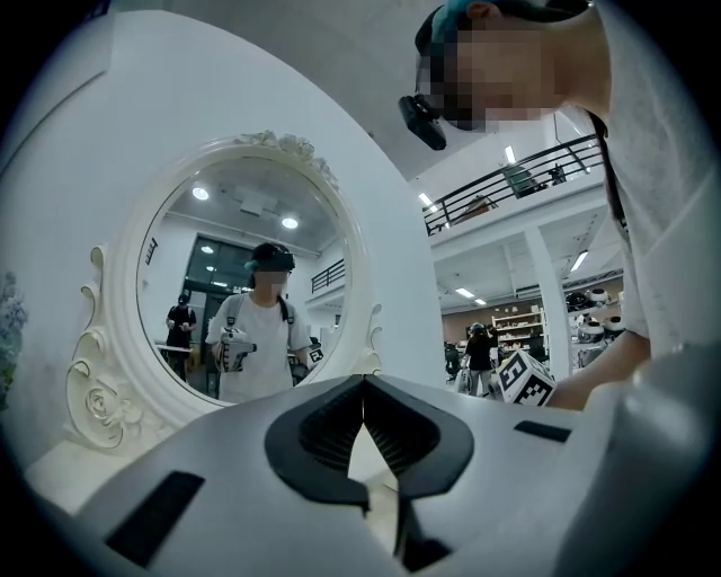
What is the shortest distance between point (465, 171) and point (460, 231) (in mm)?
2324

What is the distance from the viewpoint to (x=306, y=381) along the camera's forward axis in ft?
1.054

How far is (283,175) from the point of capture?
0.395 metres

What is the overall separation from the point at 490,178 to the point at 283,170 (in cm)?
399.4

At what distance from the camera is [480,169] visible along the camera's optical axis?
3.181 metres

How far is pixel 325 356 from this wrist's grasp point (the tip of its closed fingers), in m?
0.289

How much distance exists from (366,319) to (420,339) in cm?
34.0

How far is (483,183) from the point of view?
2.646m

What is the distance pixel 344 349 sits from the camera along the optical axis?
0.369 metres

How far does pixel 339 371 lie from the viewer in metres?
0.333

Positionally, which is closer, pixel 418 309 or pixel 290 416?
pixel 290 416

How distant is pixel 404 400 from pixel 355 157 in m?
0.826

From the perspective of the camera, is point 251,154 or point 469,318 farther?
point 469,318

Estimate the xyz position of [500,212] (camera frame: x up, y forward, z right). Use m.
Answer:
(1.226, 2.079, 2.198)

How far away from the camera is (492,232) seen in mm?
2205

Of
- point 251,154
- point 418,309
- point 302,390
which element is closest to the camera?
point 302,390

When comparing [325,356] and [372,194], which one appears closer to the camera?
[325,356]

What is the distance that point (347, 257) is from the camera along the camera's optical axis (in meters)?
0.475

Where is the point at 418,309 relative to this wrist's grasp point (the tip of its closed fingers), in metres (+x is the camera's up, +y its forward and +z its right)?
(-0.026, 0.574, 0.234)

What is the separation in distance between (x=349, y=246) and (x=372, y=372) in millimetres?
346

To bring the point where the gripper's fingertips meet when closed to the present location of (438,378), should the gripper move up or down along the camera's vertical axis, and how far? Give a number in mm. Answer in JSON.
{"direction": "down", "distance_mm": 372}

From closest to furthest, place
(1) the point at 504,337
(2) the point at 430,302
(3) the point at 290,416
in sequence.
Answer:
(3) the point at 290,416
(2) the point at 430,302
(1) the point at 504,337

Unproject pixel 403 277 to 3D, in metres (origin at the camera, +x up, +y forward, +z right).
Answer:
(0.049, 0.638, 0.166)

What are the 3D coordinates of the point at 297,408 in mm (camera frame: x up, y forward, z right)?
(-51, 63, -27)

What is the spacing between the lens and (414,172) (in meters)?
3.724

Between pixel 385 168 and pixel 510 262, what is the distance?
3704 mm

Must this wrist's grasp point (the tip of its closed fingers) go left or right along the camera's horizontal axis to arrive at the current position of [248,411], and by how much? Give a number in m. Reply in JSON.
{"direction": "left", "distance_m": 0.055}
